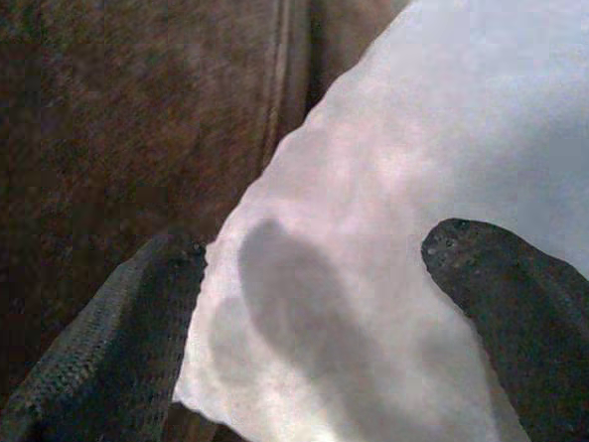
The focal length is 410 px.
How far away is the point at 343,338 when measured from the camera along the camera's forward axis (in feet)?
0.38

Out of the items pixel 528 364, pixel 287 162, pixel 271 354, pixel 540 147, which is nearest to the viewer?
pixel 528 364

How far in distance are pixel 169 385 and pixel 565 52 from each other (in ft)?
0.43

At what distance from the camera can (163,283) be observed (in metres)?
0.08

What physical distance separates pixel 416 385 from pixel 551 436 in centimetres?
3.8

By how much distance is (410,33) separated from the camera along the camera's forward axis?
157mm

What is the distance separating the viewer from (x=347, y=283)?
0.400ft

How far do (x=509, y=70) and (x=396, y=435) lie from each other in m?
0.11

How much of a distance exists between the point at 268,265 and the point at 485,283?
74mm

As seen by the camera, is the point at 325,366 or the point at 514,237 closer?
the point at 514,237

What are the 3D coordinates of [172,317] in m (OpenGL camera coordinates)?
(-0.025, -0.020, -0.084)

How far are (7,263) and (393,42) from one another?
0.16 metres

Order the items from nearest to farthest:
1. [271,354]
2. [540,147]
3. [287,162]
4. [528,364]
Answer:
[528,364]
[540,147]
[271,354]
[287,162]

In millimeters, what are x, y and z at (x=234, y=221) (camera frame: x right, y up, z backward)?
(-21, 0, -143)

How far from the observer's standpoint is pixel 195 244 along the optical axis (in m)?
0.11

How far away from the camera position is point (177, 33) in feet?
0.51

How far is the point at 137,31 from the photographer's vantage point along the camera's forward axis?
14.4 cm

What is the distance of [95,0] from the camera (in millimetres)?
133

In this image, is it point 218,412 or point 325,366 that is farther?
point 218,412

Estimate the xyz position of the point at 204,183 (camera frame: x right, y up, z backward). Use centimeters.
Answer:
(-3.8, 1.6, -17.1)

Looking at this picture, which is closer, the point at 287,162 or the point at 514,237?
the point at 514,237

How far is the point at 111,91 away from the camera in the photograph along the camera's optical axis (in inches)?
5.45

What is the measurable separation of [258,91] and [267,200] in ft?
0.23
